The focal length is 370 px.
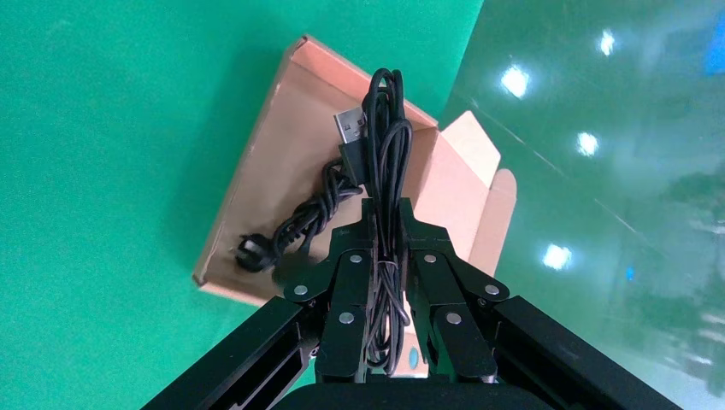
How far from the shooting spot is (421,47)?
18.41 inches

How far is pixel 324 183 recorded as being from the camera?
0.375 meters

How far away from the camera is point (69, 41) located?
0.921ft

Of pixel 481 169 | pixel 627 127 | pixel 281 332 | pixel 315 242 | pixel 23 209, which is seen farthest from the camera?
pixel 627 127

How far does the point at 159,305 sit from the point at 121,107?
0.170 metres

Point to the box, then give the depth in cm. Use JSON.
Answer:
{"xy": [257, 196], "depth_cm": 35.6}

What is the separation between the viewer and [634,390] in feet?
0.236

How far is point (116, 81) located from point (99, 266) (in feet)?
0.494

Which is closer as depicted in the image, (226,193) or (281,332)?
(281,332)

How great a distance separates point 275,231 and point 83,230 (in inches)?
5.99

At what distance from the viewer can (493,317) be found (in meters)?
0.096

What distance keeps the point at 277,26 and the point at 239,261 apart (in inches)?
9.14

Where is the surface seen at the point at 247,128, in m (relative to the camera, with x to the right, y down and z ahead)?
(-0.112, -0.077, 0.355)

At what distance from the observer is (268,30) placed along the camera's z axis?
0.363 metres

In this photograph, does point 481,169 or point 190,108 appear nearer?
point 190,108

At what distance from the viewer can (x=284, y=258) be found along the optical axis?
14.31 inches

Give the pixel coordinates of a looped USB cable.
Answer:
(383,128)

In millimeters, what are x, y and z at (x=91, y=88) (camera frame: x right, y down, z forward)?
(-214, -95, 289)

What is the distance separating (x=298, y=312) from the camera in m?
0.095
